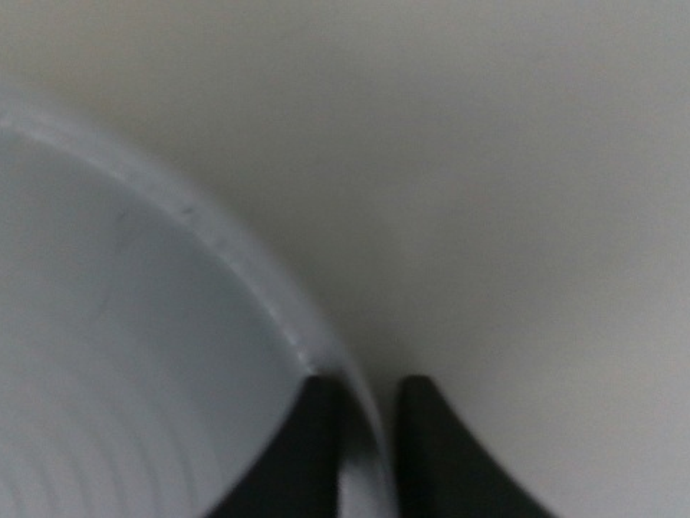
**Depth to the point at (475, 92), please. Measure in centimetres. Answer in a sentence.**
The range from the camera to the point at (475, 92) is 11.3 cm.

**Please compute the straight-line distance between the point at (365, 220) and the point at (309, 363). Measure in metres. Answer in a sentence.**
The estimated distance from the point at (309, 363) to the point at (365, 220) is 0.028 m.

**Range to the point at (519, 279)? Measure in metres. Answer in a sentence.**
From where the picture was taken, the point at (519, 279) is about 0.122 m away.

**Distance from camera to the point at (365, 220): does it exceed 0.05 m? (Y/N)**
Y

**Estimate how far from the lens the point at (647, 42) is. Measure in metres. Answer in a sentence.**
From the lens, the point at (647, 42) is about 0.110 m away.

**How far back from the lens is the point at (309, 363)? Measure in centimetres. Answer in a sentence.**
The point at (309, 363) has a depth from the camera of 11.9 cm.

